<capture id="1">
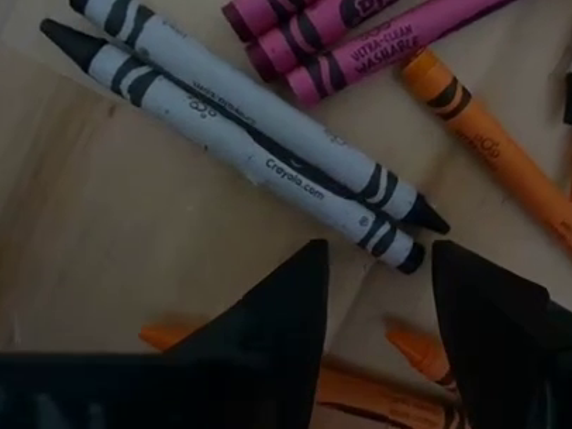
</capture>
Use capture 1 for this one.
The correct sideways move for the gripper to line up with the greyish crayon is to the left.
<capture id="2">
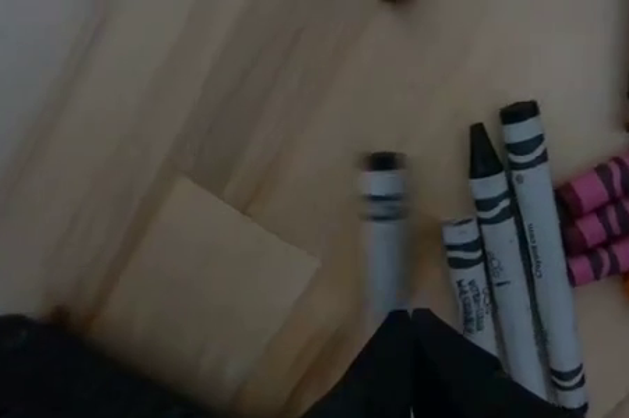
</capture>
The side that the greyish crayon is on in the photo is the right.
